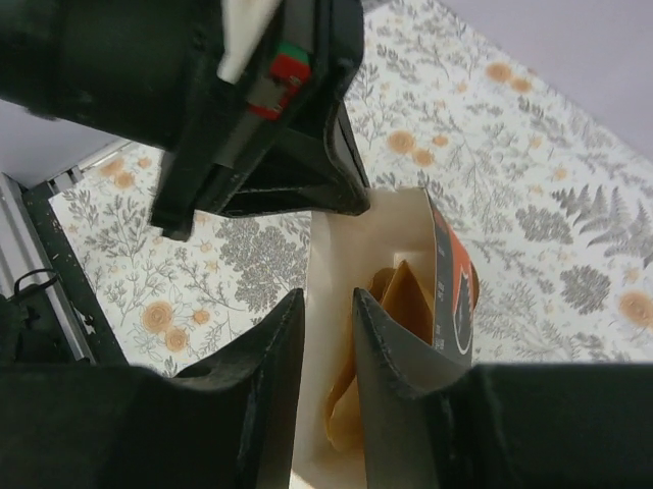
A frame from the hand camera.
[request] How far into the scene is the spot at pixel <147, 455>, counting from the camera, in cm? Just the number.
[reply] 3.5
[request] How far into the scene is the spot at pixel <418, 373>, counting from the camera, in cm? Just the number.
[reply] 7.3
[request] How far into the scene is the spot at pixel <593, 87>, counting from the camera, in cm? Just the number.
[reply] 54.5
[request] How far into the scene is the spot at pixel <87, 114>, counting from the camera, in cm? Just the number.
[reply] 11.0
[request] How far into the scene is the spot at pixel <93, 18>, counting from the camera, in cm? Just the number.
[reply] 9.5
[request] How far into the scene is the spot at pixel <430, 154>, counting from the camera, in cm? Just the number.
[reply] 56.3
